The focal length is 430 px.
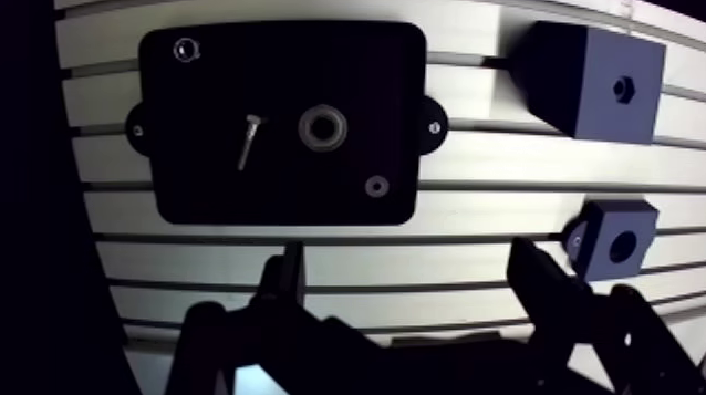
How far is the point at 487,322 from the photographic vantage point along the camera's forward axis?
402 millimetres

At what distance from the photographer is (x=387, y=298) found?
1.238 ft

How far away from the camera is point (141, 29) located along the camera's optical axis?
0.27 m

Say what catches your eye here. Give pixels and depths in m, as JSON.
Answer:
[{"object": "tabletop", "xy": [477, 178], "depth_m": 0.333}, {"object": "black tray", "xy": [199, 167], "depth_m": 0.303}, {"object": "bearing", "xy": [324, 128], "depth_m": 0.299}, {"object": "blue housing", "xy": [614, 243], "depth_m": 0.361}, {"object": "screw", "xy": [250, 139], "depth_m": 0.294}]

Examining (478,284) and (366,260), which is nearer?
(366,260)

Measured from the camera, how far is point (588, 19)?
11.26 inches

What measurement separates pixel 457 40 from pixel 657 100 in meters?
0.15

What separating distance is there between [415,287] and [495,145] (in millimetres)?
146

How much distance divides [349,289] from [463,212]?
0.12 m

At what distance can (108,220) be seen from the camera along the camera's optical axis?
0.33 metres

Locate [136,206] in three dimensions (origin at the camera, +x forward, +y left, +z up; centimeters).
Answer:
(32.7, 18.3, -0.7)

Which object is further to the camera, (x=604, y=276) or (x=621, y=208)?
(x=604, y=276)

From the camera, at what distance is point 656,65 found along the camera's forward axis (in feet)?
0.75

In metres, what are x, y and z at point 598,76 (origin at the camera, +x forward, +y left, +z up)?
(0.233, -0.158, 0.077)

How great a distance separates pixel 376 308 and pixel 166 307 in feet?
0.66

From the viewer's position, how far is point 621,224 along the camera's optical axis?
33.3 cm

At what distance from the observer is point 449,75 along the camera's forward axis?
298 millimetres
